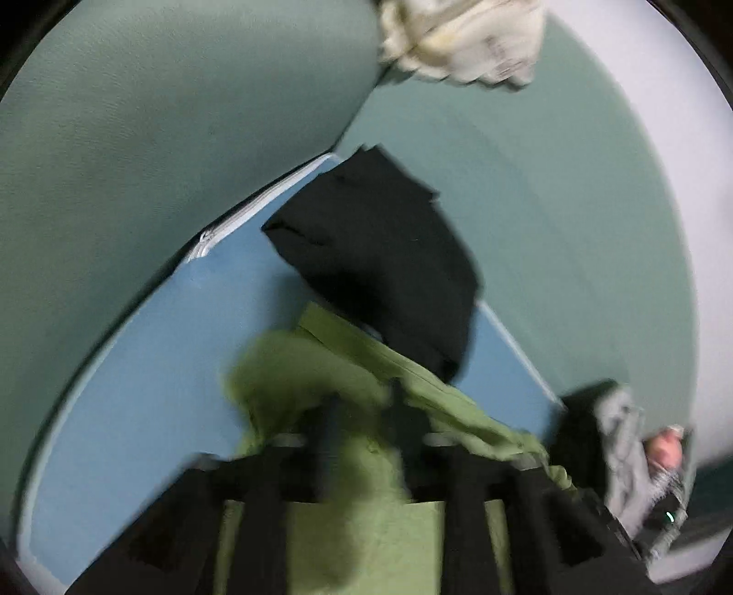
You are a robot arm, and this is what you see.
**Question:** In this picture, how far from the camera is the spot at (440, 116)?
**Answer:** 29.8 cm

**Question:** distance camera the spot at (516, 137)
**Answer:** 27.8 cm

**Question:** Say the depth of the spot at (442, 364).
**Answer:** 27.5 cm

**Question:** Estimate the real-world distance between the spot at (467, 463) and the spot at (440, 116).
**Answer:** 38.2 cm

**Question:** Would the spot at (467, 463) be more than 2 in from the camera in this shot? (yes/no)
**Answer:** Yes

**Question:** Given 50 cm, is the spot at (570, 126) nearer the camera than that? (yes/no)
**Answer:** Yes

